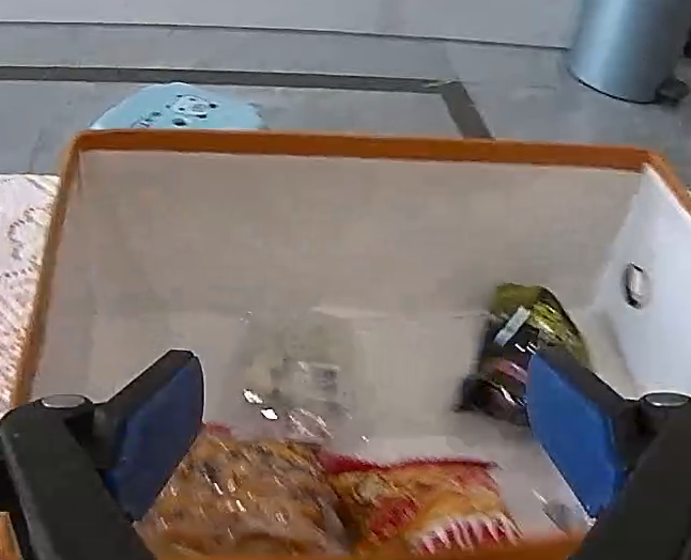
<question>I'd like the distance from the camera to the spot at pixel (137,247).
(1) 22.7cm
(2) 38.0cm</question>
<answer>2</answer>
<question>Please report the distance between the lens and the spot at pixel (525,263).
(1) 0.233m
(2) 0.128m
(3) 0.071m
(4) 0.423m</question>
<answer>4</answer>
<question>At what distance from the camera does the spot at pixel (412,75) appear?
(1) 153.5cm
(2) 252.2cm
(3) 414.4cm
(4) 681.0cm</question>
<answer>1</answer>
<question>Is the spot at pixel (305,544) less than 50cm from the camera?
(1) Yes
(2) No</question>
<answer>1</answer>
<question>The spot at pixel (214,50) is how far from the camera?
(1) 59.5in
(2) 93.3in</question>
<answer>1</answer>
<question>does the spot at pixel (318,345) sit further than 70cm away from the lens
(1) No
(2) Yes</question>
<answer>1</answer>
